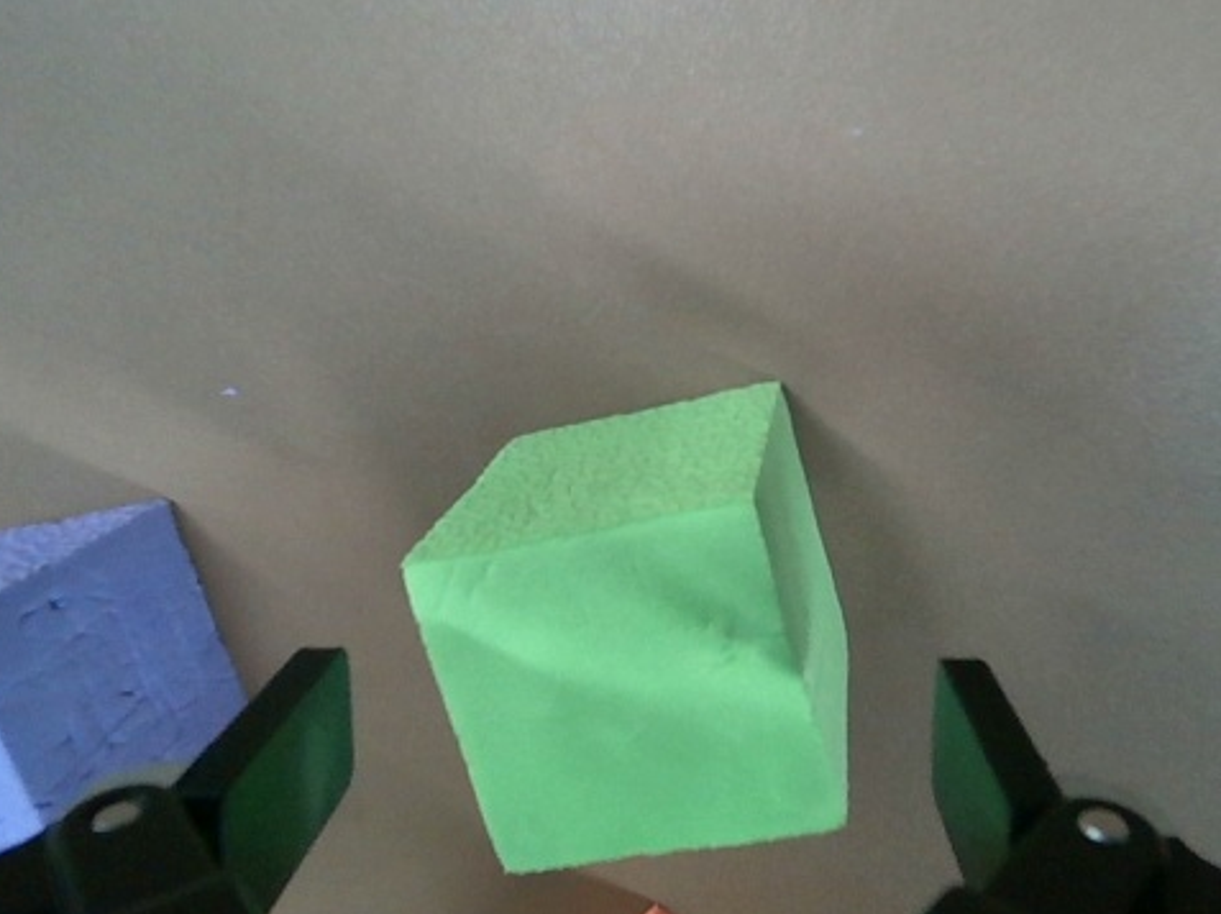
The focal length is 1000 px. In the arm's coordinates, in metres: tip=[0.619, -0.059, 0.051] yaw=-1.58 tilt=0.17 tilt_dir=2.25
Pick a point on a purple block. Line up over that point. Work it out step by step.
Purple block: at (52, 656)
Spot straight below the gripper: (644, 708)
Offset right in the image ≈ -0.123 m
Offset up in the image ≈ -0.006 m, after correcting for the viewing angle (in raw pixels, the point is above the landing spot)
Image right, in the arm's axes = (cos(yaw), sin(yaw)) = (cos(-1.58), sin(-1.58)) = (-0.009, -1.000)
Image up, in the arm's axes = (-sin(yaw), cos(yaw)) = (1.000, -0.009)
Move = offset right × image right + offset up × image up = -0.123 × (-0.009, -1.000) + (-0.006) × (1.000, -0.009) = (-0.005, 0.123) m
New position = tip + move = (0.619, -0.059) + (-0.005, 0.123) = (0.614, 0.064) m
Length of the move = √((-0.005)² + 0.123²) = 0.123 m
Already lined up (within 0.02 m)? 0.123 ≥ 0.02, so no
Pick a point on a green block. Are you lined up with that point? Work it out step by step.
Green block: at (628, 610)
Spot straight below the gripper: (644, 708)
Offset right in the image ≈ -0.001 m
Offset up in the image ≈ 0.019 m
Image right, in the arm's axes = (cos(yaw), sin(yaw)) = (cos(-1.58), sin(-1.58)) = (-0.009, -1.000)
Image up, in the arm's axes = (-sin(yaw), cos(yaw)) = (1.000, -0.009)
Move = offset right × image right + offset up × image up = -0.001 × (-0.009, -1.000) + 0.019 × (1.000, -0.009) = (0.019, 0.001) m
New position = tip + move = (0.619, -0.059) + (0.019, 0.001) = (0.638, -0.058) m
Length of the move = √(0.019² + 0.001²) = 0.019 m
Lined up (within 0.02 m)? 0.019 < 0.02, so yes
